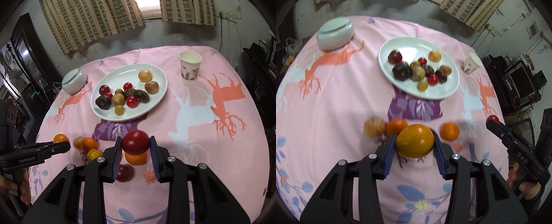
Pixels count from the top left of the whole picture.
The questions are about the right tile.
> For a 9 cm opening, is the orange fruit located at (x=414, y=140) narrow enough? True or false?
True.
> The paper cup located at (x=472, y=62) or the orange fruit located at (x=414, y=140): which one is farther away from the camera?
paper cup
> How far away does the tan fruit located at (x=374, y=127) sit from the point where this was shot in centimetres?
17.4
